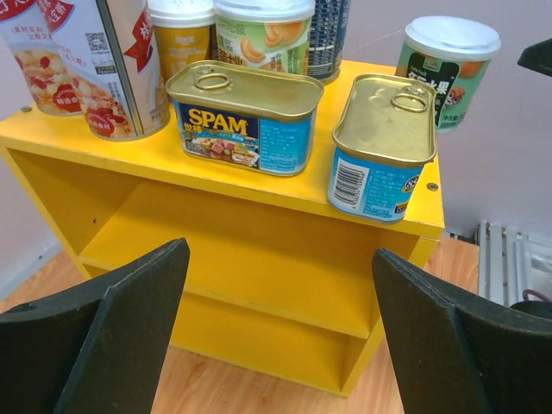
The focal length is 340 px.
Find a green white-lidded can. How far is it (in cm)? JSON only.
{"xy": [447, 52], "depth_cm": 23.1}
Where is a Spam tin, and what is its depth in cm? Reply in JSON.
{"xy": [244, 116], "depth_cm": 20.7}
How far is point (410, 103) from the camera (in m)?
0.215
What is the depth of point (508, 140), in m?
0.567
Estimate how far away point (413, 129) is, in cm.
19.3
